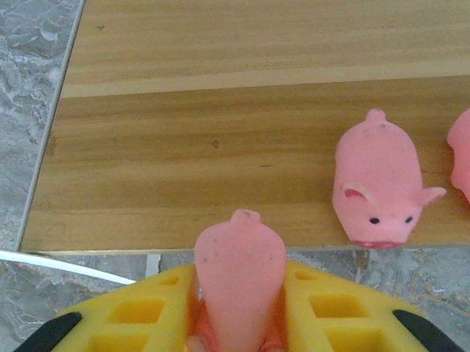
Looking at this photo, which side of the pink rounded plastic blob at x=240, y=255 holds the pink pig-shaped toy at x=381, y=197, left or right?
right
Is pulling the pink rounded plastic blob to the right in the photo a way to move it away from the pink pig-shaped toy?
no
